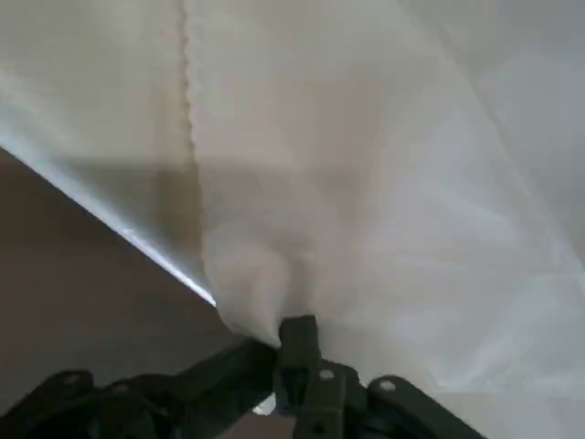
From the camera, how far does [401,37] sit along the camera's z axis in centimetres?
15.6

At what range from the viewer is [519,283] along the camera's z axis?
0.21m

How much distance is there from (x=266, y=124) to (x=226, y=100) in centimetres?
1.9

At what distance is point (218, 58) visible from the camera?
0.14 metres

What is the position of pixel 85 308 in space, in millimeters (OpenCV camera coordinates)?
(-82, 34, 138)

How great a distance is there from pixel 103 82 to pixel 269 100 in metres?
0.06

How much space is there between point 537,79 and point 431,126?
0.06 m

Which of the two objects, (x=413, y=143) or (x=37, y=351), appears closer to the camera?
(x=37, y=351)

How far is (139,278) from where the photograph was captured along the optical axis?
0.14 m

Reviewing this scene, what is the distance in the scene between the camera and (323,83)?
15.2 cm

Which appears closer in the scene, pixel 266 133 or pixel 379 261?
pixel 266 133

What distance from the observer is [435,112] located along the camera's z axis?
170 millimetres

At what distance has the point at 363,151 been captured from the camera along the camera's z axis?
16.4 centimetres

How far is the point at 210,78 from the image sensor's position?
13.7 cm

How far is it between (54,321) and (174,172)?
73 millimetres

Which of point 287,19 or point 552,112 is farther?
point 552,112

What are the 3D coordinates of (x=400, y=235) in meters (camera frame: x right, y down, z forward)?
(0.054, 0.006, 0.181)

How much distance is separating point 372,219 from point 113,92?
122 millimetres

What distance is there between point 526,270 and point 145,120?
8.55 inches

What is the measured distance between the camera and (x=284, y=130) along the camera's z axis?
0.15 metres

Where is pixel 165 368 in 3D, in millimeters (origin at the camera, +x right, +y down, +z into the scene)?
(-57, 63, 154)
